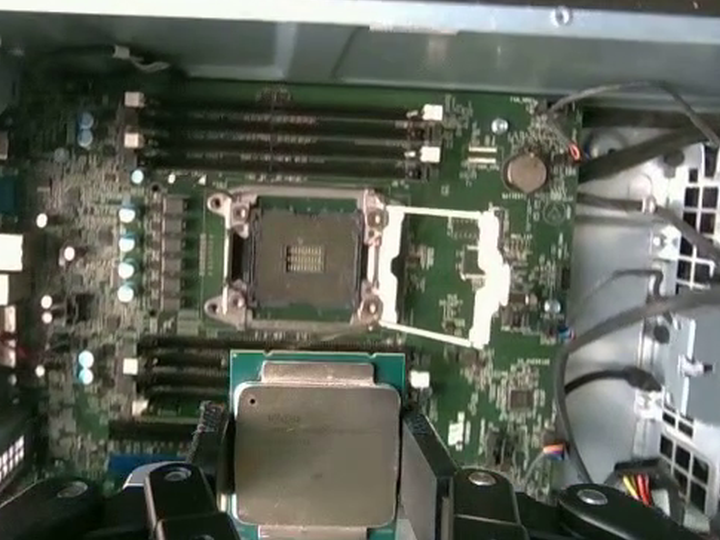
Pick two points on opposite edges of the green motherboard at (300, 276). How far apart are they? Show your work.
Physical size ≈ 28.3 cm
Endpoints: (36, 274), (568, 280)
Size in pixels = √((568 − 36)² + (280 − 274)²) = 532 px
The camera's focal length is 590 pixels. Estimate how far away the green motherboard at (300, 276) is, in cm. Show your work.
Distance from the camera = focal length × physical size / size in pixels = 590 × 28.3 / 532 = 31.4 cm
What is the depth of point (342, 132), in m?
0.307
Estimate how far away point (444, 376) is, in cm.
32.0
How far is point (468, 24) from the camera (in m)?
0.157
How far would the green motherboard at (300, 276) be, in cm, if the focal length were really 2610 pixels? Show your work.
Distance from the camera = focal length × physical size / size in pixels = 2610 × 28.3 / 532 = 138.8 cm
